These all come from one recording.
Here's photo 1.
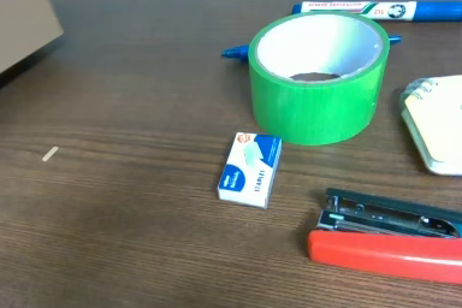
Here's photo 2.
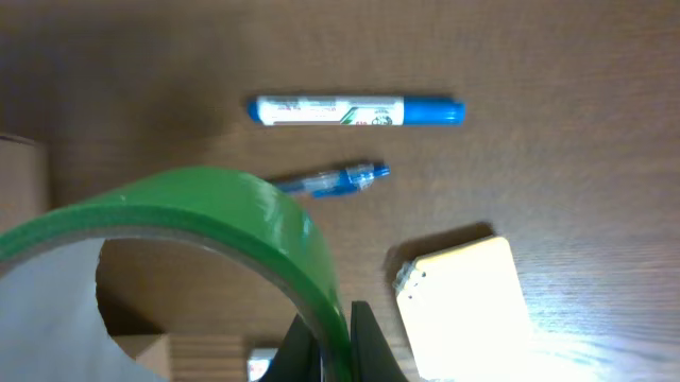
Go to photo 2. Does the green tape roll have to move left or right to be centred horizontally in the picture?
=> right
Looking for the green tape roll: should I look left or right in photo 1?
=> right
